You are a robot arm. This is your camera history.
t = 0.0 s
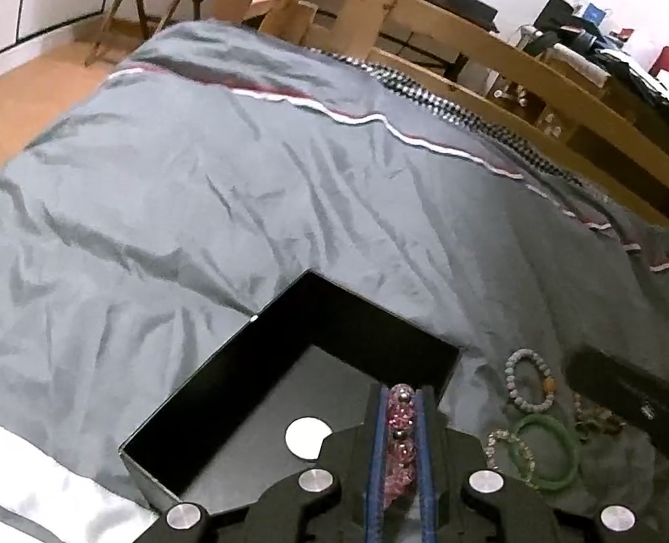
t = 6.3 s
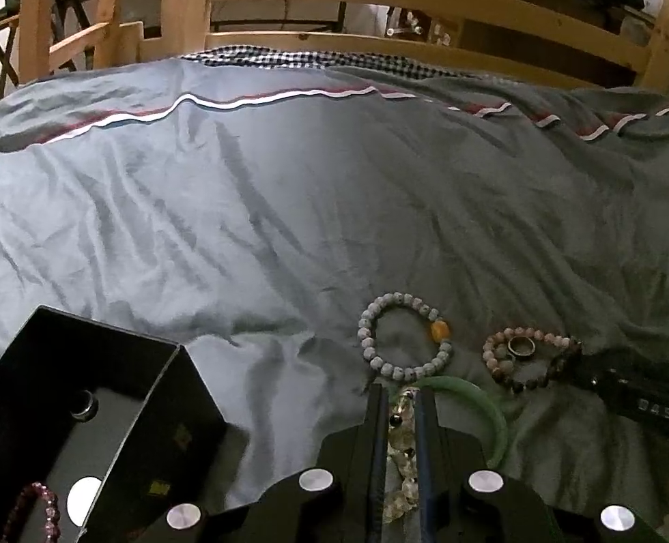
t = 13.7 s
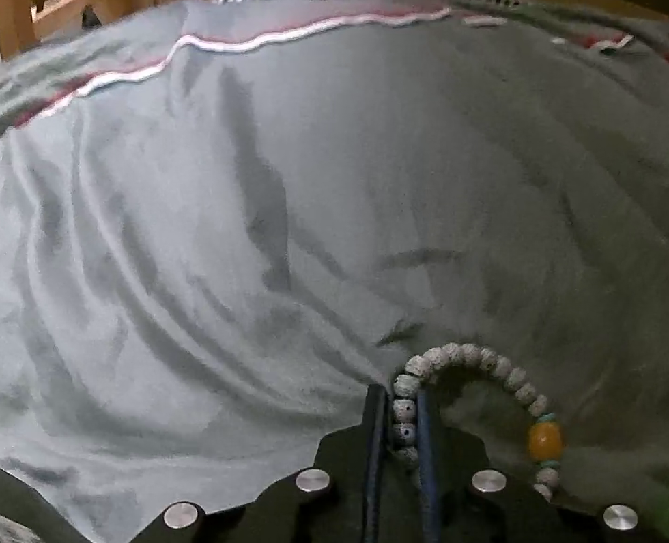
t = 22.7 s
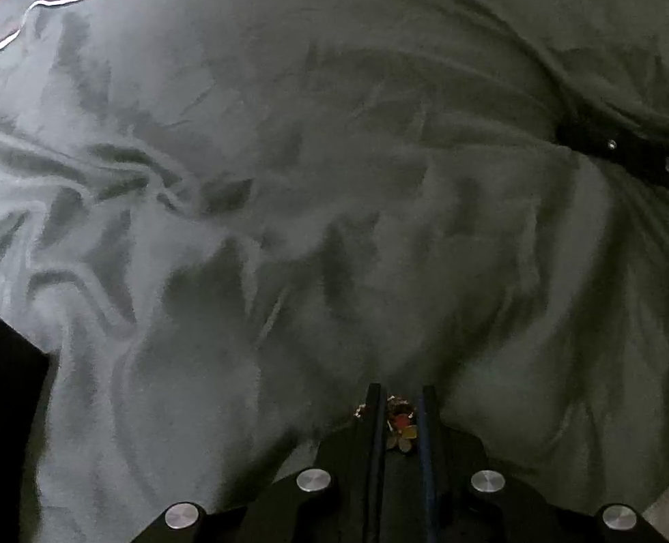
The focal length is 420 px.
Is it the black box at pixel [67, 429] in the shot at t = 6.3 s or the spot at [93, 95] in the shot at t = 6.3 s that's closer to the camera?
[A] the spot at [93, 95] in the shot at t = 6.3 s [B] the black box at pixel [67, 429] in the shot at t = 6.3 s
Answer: B
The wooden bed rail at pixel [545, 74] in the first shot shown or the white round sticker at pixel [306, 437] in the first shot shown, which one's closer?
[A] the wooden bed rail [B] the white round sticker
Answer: B
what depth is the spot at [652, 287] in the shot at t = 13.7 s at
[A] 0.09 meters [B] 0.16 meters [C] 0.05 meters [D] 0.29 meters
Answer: B
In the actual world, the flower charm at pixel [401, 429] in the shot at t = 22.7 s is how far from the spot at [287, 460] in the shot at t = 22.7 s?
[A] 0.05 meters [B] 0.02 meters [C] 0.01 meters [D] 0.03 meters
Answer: D
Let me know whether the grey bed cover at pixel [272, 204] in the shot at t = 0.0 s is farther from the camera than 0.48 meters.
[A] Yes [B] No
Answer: B
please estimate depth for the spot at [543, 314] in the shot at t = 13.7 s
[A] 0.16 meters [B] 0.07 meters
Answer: A
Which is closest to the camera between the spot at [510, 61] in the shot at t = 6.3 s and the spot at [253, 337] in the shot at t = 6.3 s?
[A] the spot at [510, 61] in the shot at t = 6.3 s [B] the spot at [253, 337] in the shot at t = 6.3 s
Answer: B
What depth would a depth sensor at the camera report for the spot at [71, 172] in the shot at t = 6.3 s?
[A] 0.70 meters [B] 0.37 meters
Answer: B
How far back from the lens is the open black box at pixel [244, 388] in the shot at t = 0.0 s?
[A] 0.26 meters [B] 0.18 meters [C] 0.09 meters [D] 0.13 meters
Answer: A
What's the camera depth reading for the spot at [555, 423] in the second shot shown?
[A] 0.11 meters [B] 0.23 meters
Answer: B
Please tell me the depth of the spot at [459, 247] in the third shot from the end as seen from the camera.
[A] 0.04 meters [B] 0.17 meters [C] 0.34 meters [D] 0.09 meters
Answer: C
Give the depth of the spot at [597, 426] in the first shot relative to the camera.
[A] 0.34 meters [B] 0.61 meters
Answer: A
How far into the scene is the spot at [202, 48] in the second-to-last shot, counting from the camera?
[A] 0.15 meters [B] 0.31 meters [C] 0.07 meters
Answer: B
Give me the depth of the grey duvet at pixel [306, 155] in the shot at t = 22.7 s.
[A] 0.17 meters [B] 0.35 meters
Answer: A
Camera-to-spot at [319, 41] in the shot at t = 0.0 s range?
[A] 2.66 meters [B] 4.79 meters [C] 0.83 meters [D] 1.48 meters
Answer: C
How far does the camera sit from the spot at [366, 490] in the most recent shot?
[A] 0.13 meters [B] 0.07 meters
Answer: B
